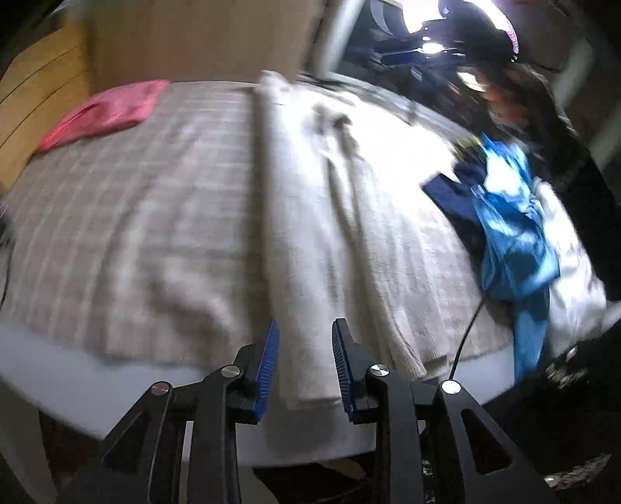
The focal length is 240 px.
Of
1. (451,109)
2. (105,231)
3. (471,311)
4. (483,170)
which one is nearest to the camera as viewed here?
(105,231)

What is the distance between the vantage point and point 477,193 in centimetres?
30.3

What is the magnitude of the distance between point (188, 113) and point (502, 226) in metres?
0.54

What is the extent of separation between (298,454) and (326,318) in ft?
0.39

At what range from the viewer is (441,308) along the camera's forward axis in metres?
0.24

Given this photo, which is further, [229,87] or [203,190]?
[229,87]

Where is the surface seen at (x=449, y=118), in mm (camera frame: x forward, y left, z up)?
(682, -553, 553)

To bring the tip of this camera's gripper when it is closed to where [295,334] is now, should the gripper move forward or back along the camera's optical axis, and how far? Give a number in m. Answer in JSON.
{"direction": "forward", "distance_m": 0.040}

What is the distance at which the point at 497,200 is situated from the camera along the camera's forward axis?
0.959ft

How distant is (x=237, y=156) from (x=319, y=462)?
1.138ft

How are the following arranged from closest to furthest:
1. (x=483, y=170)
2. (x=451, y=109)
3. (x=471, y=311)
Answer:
(x=471, y=311) < (x=483, y=170) < (x=451, y=109)

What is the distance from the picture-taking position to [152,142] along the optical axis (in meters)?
0.26

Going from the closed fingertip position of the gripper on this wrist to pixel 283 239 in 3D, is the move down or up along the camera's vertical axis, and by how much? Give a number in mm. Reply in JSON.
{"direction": "up", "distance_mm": 53}

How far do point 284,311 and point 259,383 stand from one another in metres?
0.11

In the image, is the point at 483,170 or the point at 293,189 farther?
the point at 483,170

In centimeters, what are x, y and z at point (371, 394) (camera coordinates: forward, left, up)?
(7.0, -2.2, -4.6)

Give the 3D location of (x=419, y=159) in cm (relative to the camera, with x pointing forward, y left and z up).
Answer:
(40.3, -22.1, 19.8)

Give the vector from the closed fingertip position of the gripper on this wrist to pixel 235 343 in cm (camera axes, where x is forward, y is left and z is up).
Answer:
(4.7, 5.7, -3.2)

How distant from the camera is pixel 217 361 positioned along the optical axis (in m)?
0.17

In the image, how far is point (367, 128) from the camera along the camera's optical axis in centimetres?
41.0

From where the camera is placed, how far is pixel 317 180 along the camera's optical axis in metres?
0.27

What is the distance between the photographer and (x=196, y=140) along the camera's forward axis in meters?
0.28

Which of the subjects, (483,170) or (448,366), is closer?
(448,366)

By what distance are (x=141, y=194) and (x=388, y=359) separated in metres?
0.30

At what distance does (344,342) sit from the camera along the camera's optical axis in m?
0.10

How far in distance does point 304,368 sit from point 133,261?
18.2cm

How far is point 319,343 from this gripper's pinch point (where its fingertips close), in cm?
4.8
